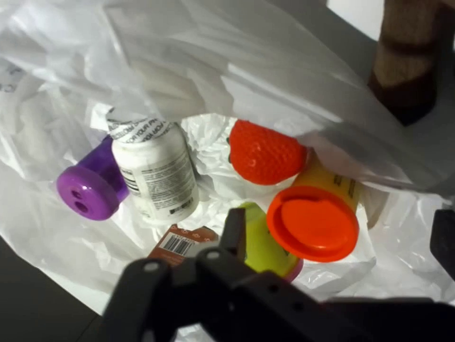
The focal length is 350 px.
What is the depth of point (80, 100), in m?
0.238
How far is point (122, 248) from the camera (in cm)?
31.4
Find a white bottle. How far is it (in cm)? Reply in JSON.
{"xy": [150, 145], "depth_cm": 21.5}
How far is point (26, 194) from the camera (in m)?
0.252
